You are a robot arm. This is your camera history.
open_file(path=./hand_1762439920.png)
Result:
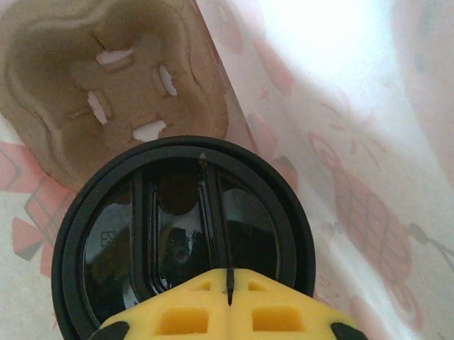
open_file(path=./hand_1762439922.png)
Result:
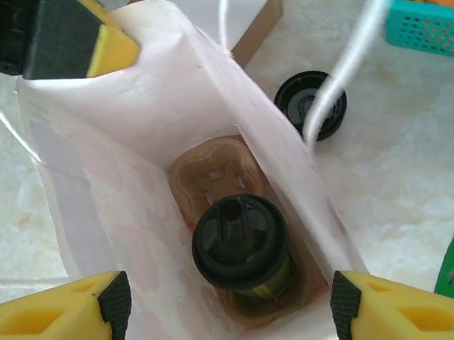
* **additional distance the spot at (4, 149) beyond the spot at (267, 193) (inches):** 7
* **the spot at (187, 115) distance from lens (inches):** 13
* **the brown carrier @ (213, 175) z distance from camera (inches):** 17
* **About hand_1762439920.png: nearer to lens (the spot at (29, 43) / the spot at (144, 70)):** spot at (29, 43)
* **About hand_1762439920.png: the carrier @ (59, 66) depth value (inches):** 7
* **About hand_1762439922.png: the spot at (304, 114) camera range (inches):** 16
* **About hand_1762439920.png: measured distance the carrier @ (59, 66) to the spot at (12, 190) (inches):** 3
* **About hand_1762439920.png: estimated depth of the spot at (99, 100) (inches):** 8
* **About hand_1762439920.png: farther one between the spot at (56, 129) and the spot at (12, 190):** spot at (56, 129)
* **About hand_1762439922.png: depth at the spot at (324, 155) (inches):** 16
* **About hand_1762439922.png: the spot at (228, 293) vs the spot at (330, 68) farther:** spot at (330, 68)
